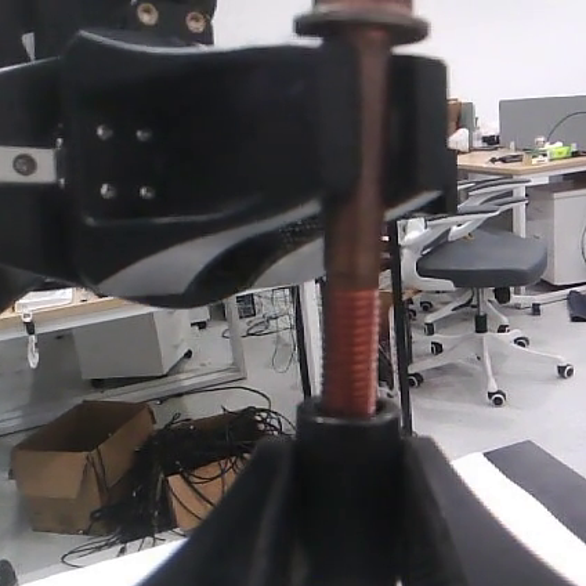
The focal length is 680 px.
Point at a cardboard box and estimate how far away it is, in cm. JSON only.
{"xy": [71, 466], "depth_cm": 183.8}
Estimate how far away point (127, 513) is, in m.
1.853
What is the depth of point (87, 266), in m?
0.137
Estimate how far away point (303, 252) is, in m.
0.145
